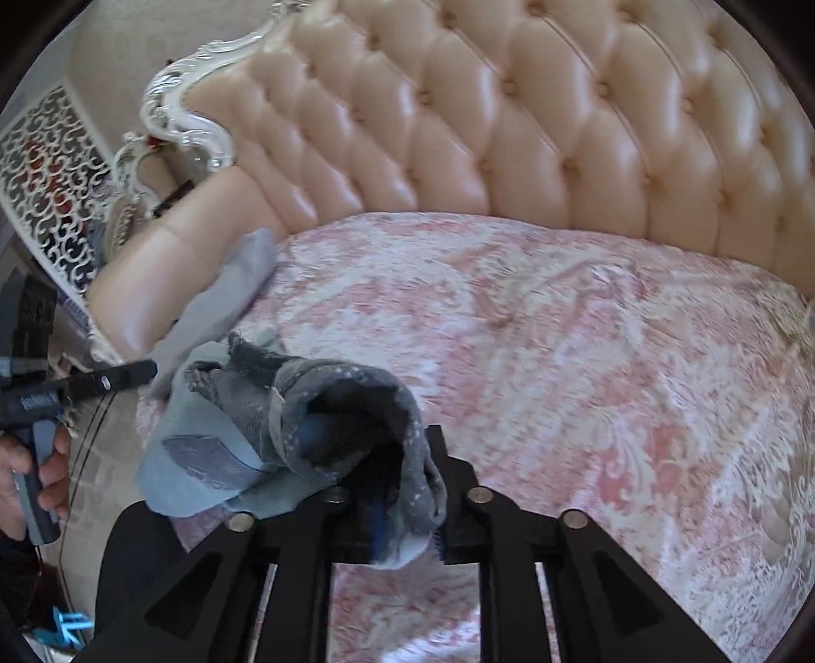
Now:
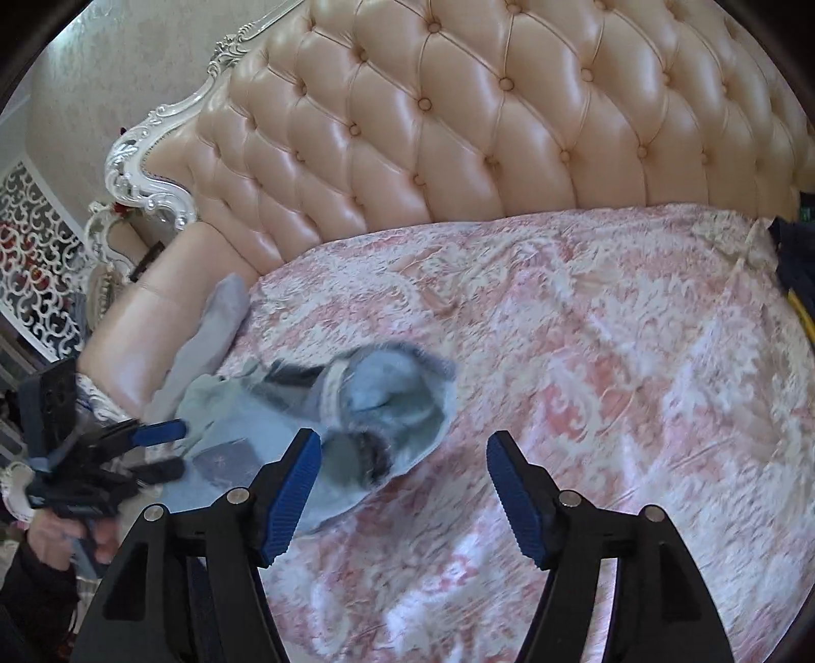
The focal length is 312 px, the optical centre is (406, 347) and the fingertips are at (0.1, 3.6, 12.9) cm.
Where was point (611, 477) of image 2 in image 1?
[648, 558]
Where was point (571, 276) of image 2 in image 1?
[643, 319]
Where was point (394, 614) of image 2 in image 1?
[392, 655]
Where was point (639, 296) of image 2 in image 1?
[706, 360]
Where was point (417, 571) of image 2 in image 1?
[426, 620]
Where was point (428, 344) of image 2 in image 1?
[474, 357]
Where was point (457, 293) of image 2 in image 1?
[513, 304]
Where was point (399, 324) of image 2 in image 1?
[447, 328]
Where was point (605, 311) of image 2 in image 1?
[673, 371]
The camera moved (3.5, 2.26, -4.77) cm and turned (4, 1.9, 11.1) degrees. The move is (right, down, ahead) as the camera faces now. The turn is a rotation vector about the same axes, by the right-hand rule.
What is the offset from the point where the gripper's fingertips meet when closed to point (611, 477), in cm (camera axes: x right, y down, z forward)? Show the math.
In image 1: (648, 558)
Lens distortion: too large to triangulate
Depth ≈ 16.6 cm
Right of the camera ≈ 14.0 cm
Down from the camera ≈ 8.9 cm
From the fingertips = (right, down, depth) - fingertips = (14.0, 8.9, 16.6) - (0.1, 3.6, 12.9) = (13.9, 5.3, 3.7) cm
Between the fingers? no
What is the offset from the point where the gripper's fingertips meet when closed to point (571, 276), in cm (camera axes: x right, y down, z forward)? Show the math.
In image 1: (643, 319)
Lens distortion: too large to triangulate
Depth ≈ 28.4 cm
Right of the camera ≈ 17.0 cm
Down from the camera ≈ -7.4 cm
From the fingertips = (right, down, depth) - fingertips = (17.0, -7.4, 28.4) - (0.1, 3.6, 12.9) = (16.9, -11.0, 15.5) cm
Between the fingers? no
